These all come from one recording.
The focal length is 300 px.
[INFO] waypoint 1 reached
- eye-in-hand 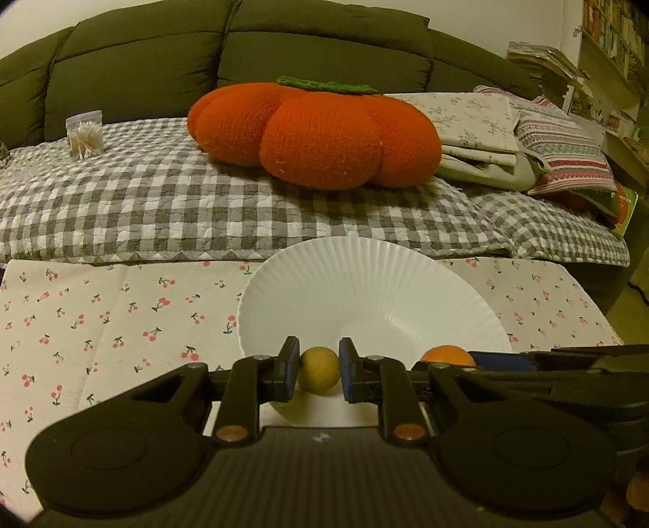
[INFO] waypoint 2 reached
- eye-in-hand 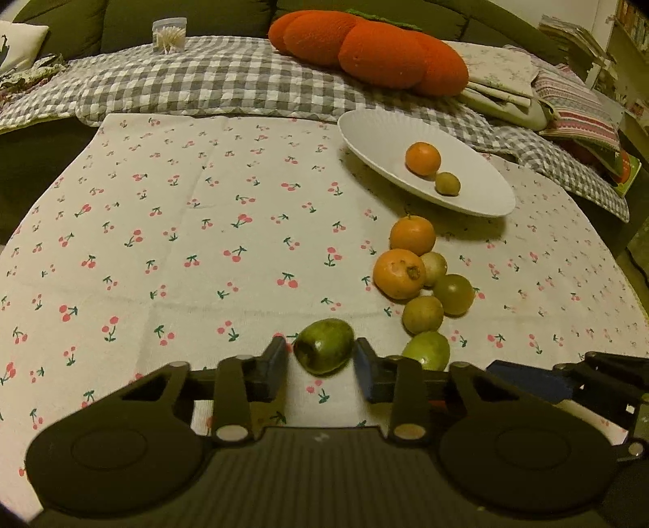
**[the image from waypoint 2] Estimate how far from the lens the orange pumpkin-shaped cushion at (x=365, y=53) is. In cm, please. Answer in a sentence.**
In camera coordinates, the orange pumpkin-shaped cushion at (x=365, y=53) has a depth of 33.3cm.

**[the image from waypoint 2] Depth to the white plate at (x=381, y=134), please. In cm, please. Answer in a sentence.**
From where the picture was taken, the white plate at (x=381, y=134) is about 33.6cm away.

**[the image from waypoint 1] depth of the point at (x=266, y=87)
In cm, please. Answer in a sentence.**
The distance from the camera to the point at (x=266, y=87) comes out to 32.7cm.

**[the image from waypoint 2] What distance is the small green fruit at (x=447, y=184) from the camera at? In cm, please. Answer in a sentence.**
The depth at the small green fruit at (x=447, y=184) is 29.7cm.

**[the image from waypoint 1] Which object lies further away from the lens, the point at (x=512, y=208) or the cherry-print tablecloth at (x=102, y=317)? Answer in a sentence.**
Depth comparison of the point at (x=512, y=208) and the cherry-print tablecloth at (x=102, y=317): the farther is the point at (x=512, y=208).

